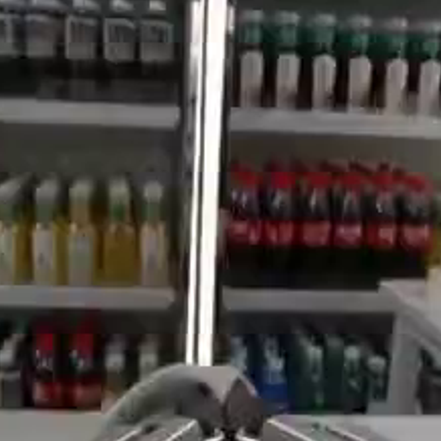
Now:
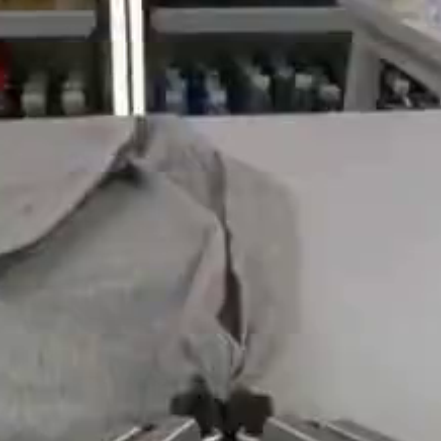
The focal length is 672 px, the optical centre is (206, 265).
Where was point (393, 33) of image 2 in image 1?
[428, 330]
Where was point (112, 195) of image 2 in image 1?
out of view
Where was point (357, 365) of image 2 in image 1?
out of view
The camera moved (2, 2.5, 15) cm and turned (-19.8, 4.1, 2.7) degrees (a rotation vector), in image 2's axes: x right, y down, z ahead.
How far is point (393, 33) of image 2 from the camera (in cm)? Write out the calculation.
Same point in image 1: (428, 330)
Lens distortion: small
Without the rotation = (428, 330) rotated by (19.8, -4.1, -2.7) degrees = (378, 85)
Shift in y = 85 - 33 = 52 px
Pixels from centre = 85 - 265 = -180 px
Depth = (focal length * move down - pixels from centre * move ahead) / shift = (672 * 2.5 - (-180) * 15) / 52 = (1680 - (-2700)) / 52 = 4380 / 52 = 84.2 cm
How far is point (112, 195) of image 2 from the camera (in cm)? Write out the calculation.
Same point in image 1: out of view, so can't triangulate
Estimated depth ≈ 33.9 cm
